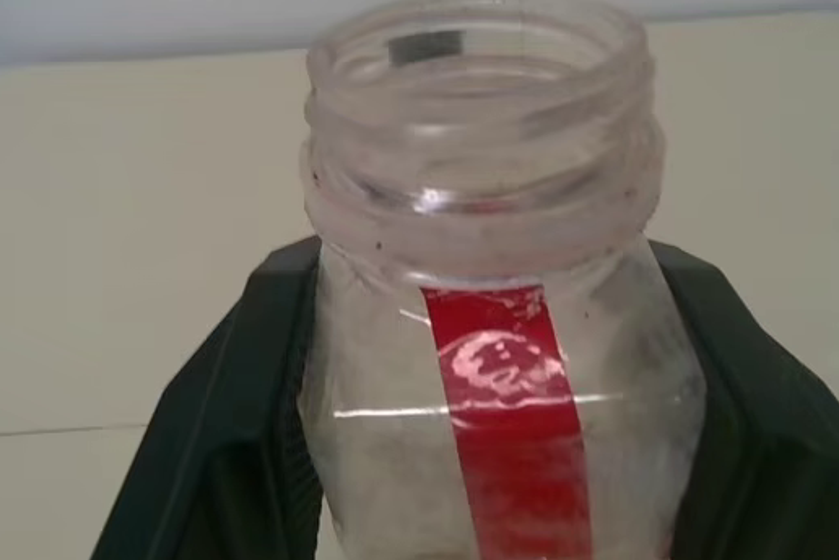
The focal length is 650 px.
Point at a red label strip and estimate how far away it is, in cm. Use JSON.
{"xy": [506, 386], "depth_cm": 6.2}
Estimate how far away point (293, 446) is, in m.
0.064
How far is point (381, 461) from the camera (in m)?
0.065
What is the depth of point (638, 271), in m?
0.072
